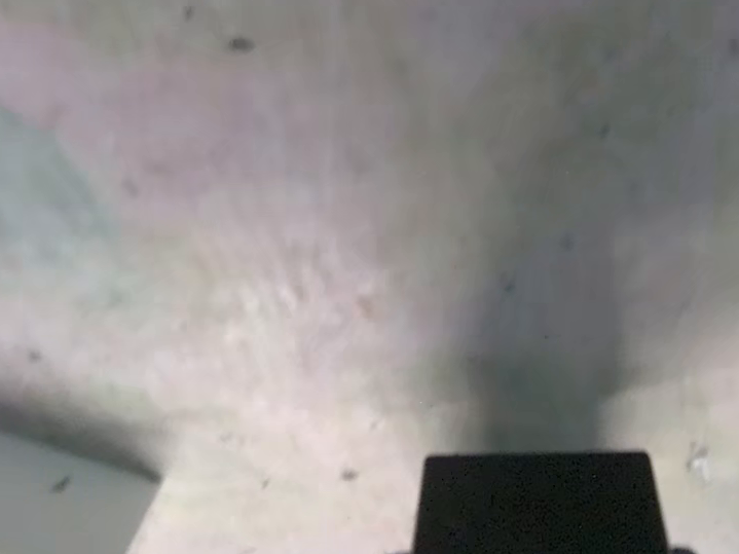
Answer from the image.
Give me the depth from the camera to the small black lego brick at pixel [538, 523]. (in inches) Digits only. 3.4
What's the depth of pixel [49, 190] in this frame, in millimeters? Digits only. 107
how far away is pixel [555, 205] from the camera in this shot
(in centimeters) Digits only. 9.6
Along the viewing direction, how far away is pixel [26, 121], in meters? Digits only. 0.102
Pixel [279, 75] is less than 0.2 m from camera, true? yes
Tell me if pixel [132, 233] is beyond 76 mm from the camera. yes
